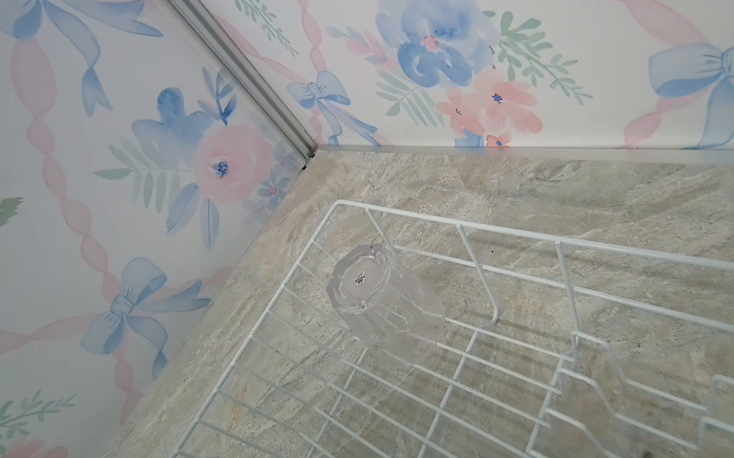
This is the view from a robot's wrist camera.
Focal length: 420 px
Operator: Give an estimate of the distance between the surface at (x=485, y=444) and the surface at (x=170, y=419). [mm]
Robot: 442 mm
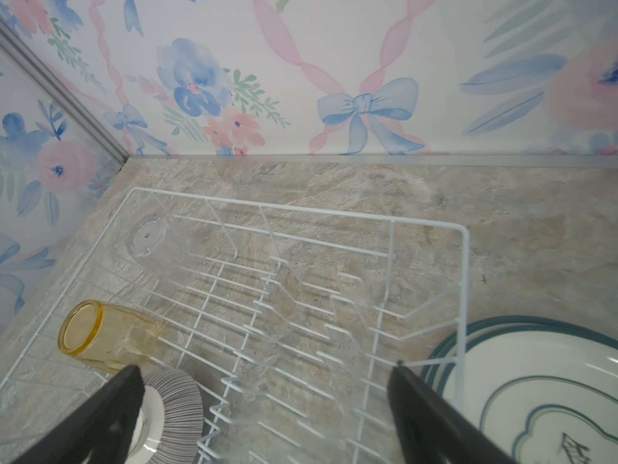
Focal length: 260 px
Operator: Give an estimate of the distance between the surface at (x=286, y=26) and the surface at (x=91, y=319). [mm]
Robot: 433 mm
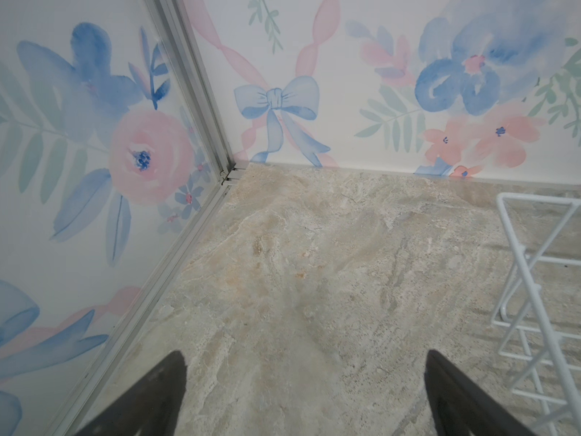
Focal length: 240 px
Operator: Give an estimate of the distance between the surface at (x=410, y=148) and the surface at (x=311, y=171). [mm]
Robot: 163 mm
